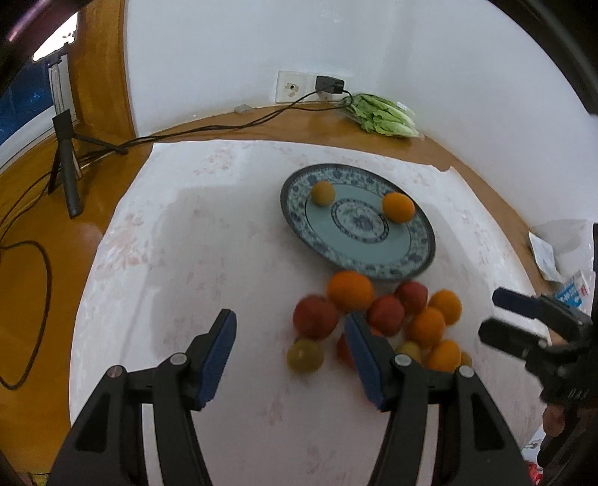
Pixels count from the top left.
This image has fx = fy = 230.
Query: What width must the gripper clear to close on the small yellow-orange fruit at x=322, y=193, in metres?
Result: It's about 0.027 m across.
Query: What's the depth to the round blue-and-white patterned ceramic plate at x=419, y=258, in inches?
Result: 8.1 in.
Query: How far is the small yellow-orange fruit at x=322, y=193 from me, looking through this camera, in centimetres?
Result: It's about 22.8 cm away.
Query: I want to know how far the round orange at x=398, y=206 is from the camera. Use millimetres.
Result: That's 222 mm.
